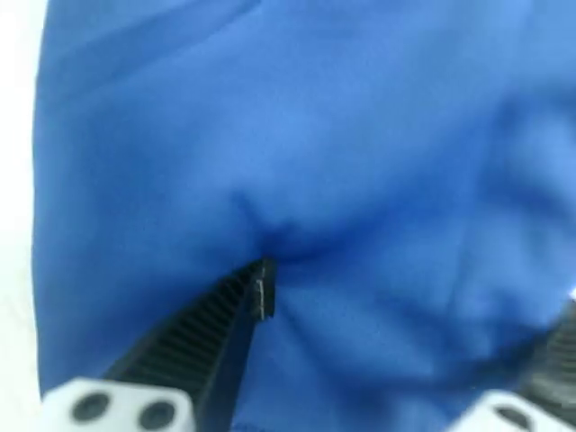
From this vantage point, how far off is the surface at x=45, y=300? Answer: It's roughly 138 millimetres from the lens.
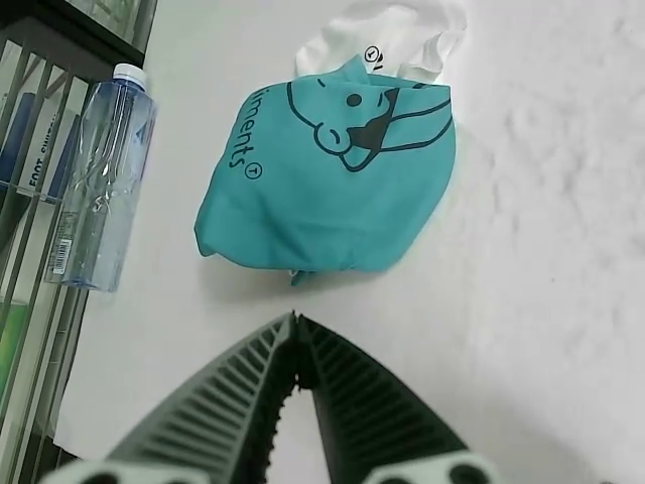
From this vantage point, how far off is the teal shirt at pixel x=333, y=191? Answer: It's roughly 294 millimetres from the lens.
